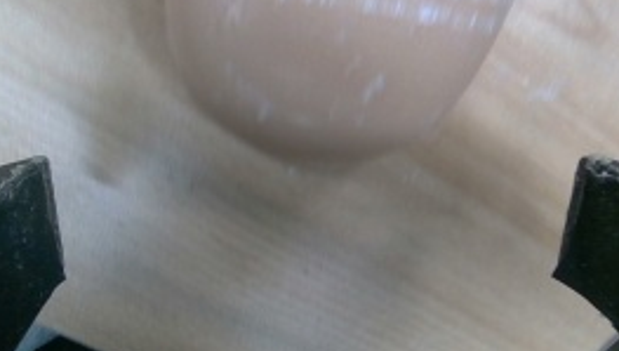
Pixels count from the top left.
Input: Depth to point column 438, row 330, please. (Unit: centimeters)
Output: ~13.2 cm
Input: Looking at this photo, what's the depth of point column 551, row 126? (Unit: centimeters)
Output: ~11.4 cm
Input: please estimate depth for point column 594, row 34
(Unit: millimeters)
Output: ~107 mm
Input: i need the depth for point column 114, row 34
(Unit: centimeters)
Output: ~9.8 cm
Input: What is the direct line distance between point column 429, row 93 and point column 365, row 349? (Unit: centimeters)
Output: ~7.5 cm
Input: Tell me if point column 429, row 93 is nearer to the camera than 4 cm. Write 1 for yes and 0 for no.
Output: 0
